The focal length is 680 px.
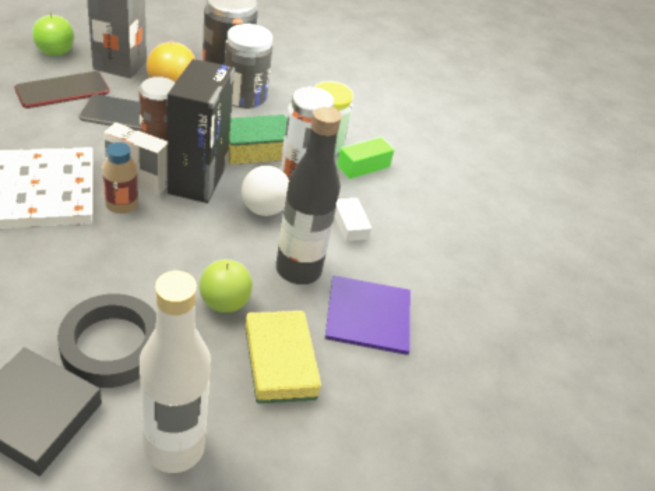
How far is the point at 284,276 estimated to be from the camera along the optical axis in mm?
846

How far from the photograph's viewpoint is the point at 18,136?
970 millimetres

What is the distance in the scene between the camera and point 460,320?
0.85 meters

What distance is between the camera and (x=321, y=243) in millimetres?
807

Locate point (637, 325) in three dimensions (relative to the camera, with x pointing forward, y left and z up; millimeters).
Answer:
(890, -380, -98)

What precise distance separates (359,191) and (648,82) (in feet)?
2.39

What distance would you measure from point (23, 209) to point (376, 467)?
20.92 inches

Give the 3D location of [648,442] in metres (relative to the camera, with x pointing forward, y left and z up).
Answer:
(0.765, -0.336, -0.208)

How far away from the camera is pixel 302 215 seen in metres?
0.77

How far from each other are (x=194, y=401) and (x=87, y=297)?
272 millimetres

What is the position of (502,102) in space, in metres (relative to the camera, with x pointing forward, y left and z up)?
(1.245, -0.308, 0.256)

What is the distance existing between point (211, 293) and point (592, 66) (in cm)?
100.4

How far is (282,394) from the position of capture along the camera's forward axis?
0.71 metres

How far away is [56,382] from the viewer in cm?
65.9

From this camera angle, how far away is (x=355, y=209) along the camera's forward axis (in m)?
0.93

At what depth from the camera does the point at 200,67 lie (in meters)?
0.87
